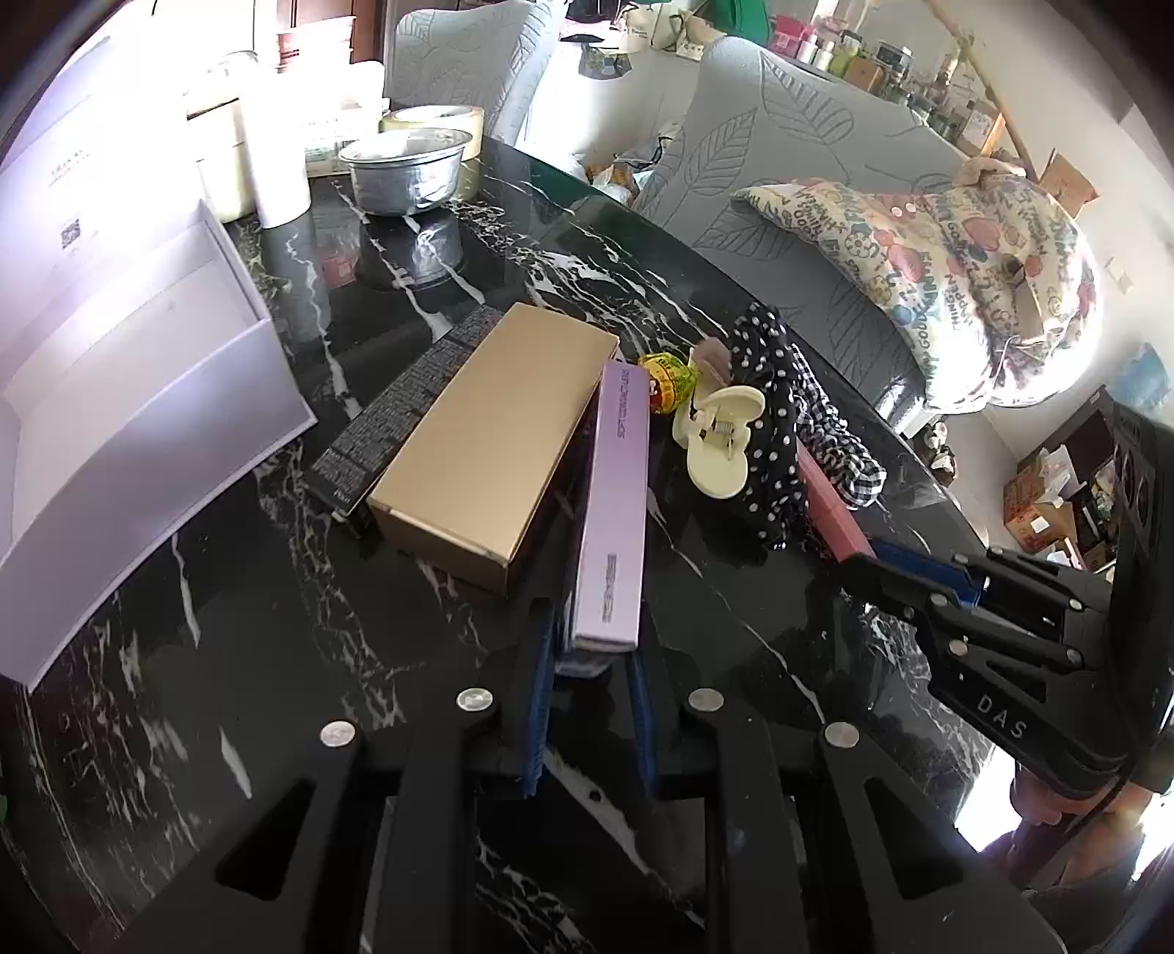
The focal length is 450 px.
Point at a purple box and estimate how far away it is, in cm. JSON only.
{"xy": [601, 624], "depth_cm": 9.7}
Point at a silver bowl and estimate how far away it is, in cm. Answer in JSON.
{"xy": [401, 170], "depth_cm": 21.7}
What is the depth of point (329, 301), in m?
0.20
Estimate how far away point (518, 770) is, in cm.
6.6
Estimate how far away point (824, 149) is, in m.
0.31
